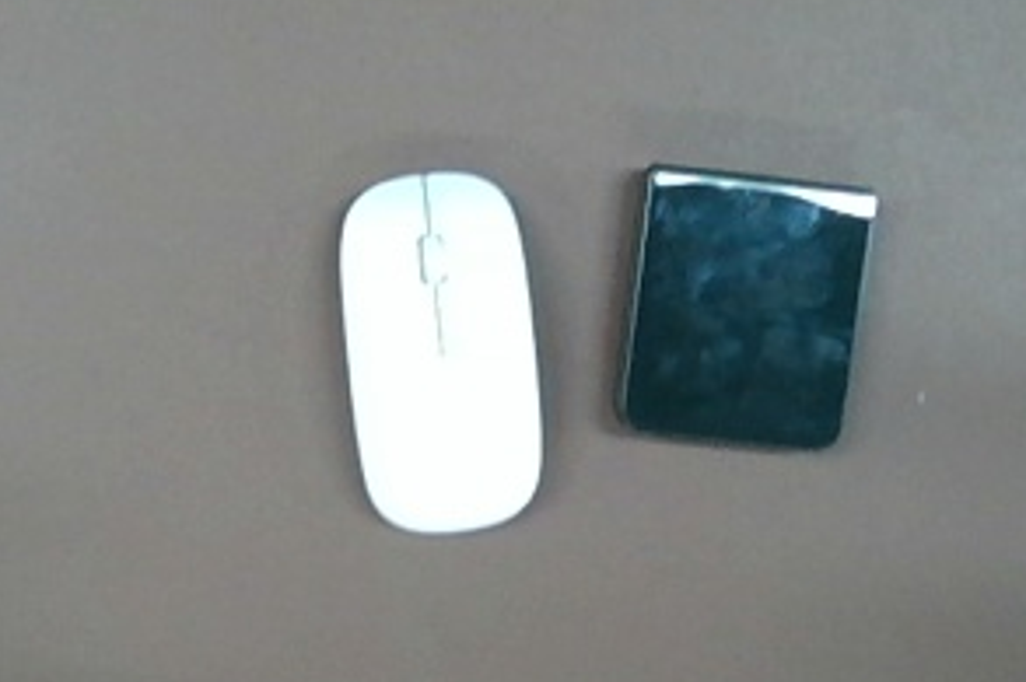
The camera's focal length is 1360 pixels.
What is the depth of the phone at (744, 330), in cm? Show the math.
Real size: about 8.2 cm
Edge pixels: (731, 441), (763, 180)
Apparent size = sqrt((763 - 731)^2 + (441 - 180)^2) = 263 px
Depth = focal length * real size / apparent size = 1360 * 8.2 / 263 = 42.4 cm
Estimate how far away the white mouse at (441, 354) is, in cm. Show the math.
Real size: about 11.1 cm
Edge pixels: (424, 177), (458, 528)
Apparent size = sqrt((458 - 424)^2 + (528 - 177)^2) = 353 px
Depth = focal length * real size / apparent size = 1360 * 11.1 / 353 = 42.8 cm
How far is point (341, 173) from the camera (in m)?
0.43
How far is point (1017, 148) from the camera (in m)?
0.43
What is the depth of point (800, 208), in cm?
42.4
